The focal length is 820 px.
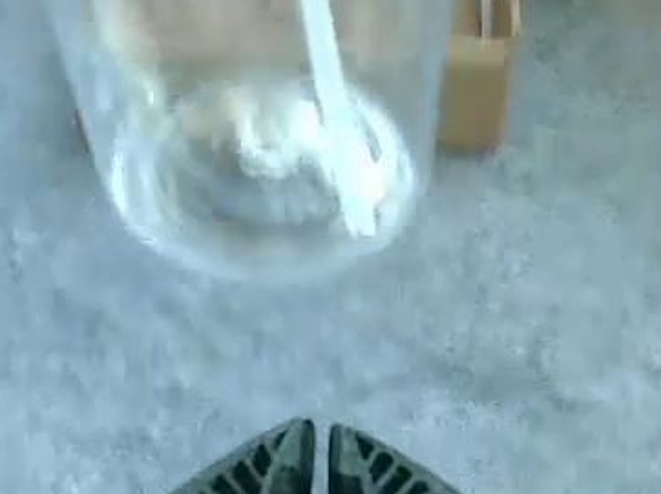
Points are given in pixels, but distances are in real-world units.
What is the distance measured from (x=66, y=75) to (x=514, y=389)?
231 mm

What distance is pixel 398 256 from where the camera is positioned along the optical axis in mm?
271

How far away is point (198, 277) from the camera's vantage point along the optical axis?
0.268 meters

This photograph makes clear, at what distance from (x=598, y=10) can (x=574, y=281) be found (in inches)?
6.73

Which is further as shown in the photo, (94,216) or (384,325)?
(94,216)

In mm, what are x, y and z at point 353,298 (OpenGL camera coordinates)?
(7, -16, -259)

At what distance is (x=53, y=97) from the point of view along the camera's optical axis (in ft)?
1.125

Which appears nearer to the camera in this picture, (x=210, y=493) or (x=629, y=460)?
(x=210, y=493)

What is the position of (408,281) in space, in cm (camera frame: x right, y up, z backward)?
(2.5, -1.1, -26.3)

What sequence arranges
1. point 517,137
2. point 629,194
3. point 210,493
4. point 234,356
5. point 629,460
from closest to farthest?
point 210,493 < point 629,460 < point 234,356 < point 629,194 < point 517,137

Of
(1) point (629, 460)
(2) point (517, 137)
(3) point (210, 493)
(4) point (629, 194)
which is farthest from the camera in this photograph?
(2) point (517, 137)

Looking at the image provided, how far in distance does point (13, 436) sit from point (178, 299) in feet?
0.203

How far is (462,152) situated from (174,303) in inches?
4.77

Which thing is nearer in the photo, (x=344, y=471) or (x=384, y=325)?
(x=344, y=471)

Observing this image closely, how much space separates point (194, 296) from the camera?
26.3 centimetres

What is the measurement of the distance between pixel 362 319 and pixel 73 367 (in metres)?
0.086

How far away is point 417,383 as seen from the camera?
0.771ft

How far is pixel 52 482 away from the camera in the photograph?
0.219m

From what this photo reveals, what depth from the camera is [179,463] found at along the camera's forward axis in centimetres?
22.0

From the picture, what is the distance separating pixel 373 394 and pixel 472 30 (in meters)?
0.143

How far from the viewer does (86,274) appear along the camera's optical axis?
271 mm

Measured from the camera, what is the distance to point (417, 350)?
0.798ft

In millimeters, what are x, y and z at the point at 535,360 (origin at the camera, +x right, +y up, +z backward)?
(61, -33, -239)
